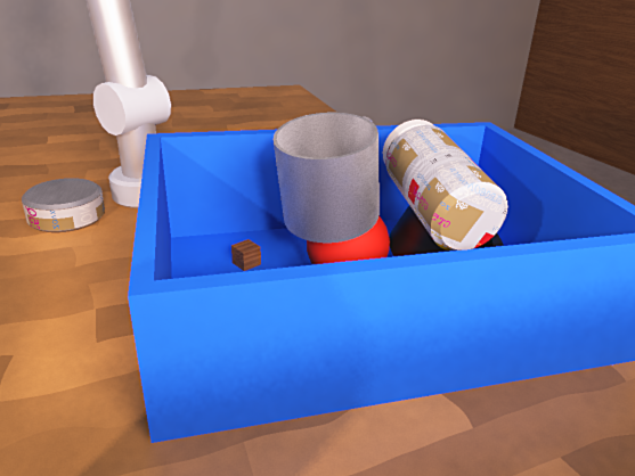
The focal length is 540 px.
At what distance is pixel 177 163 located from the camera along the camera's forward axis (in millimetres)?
576

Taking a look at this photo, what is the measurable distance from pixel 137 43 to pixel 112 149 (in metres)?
0.279

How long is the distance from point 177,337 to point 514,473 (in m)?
0.237

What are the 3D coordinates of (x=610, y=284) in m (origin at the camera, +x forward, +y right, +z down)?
(0.403, 0.222, 0.035)

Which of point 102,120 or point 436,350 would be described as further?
point 102,120

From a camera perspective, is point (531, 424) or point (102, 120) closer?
point (531, 424)

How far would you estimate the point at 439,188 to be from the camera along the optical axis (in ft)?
1.401

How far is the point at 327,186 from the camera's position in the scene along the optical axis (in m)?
0.433

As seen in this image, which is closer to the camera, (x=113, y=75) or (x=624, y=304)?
(x=624, y=304)

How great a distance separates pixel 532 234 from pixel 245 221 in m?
0.318

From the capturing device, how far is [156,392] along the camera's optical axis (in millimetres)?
350

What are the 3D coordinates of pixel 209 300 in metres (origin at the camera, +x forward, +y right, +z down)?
(0.326, -0.065, 0.037)

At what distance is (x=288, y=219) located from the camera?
47.6 cm

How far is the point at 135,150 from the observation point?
2.170 ft

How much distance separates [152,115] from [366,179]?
13.00 inches

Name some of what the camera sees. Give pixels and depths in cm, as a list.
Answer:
- mug [328,183]: 43.1 cm
- can [63,205]: 60.8 cm
- block [246,254]: 55.0 cm
- jar [444,186]: 42.5 cm

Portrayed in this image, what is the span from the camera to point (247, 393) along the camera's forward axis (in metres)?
0.369

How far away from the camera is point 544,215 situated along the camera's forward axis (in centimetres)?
54.6
